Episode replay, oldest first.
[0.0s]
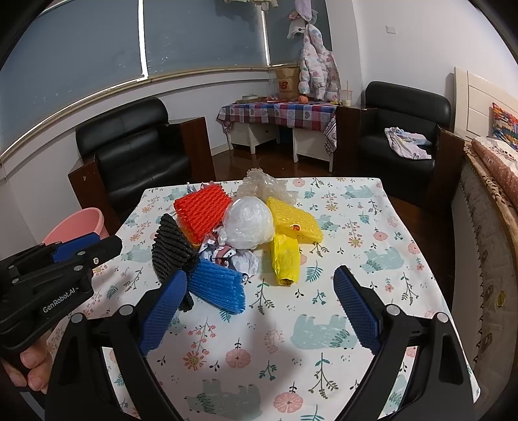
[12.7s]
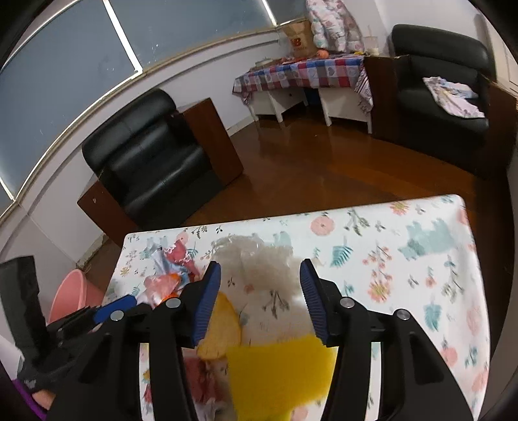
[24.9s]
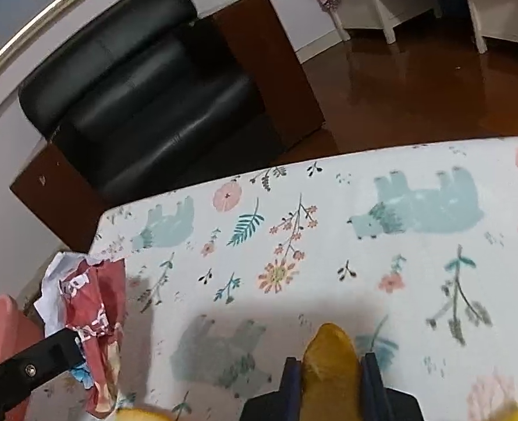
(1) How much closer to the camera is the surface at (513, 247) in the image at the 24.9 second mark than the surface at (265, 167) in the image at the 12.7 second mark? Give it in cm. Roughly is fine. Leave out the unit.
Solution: 114
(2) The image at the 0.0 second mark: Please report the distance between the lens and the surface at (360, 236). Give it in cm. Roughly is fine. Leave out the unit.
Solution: 26
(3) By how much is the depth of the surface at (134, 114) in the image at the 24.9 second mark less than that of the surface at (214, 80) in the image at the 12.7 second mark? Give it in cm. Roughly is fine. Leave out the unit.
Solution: 20
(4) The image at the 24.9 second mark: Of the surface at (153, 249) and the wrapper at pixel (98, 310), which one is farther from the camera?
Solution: surface at (153, 249)
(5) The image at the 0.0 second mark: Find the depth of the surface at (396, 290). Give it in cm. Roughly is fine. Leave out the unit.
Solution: 18
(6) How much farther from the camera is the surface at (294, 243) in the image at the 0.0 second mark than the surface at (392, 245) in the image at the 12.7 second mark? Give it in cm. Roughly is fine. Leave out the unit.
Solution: 8
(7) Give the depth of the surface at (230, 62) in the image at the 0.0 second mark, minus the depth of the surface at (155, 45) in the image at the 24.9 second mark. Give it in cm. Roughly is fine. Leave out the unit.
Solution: 43
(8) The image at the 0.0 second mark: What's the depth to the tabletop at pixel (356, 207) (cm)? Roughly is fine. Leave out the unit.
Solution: 31
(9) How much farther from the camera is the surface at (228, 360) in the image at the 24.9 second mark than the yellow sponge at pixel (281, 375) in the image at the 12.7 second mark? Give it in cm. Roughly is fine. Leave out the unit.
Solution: 6
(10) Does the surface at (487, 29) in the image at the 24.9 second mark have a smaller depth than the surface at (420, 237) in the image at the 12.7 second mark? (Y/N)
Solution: N.
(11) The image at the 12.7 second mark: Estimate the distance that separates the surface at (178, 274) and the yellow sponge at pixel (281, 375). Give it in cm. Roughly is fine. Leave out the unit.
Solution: 15
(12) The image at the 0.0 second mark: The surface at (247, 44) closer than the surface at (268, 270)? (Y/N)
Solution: N.
